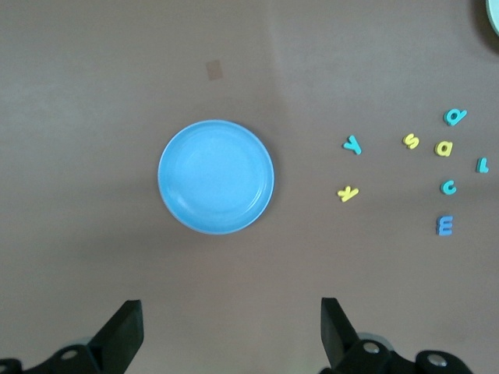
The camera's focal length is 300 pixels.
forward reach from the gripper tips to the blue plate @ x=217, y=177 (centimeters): 37.7
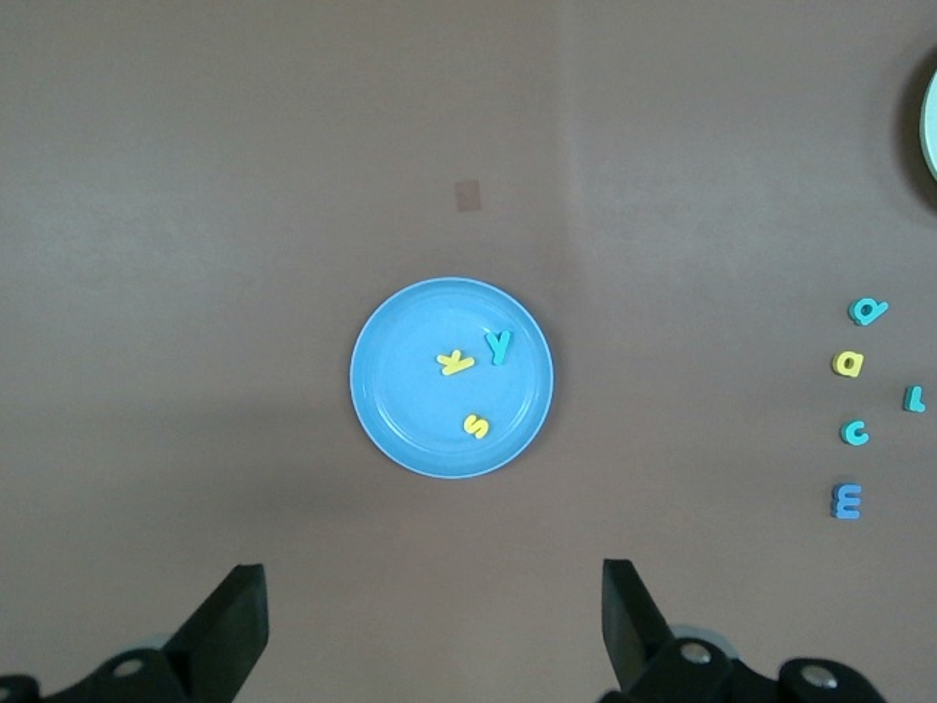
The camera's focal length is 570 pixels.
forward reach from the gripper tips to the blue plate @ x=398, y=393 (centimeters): 41.0
